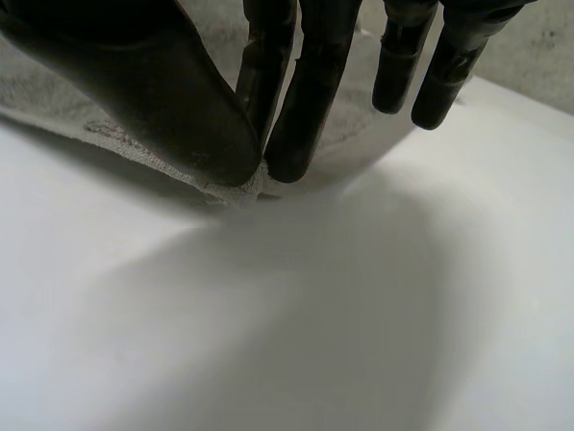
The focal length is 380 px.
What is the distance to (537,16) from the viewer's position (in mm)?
485

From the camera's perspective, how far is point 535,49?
497 millimetres

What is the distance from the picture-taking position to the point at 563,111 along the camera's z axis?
496mm

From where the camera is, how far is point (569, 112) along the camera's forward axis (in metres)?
0.492

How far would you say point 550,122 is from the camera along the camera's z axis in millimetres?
419

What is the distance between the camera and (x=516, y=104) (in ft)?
1.453
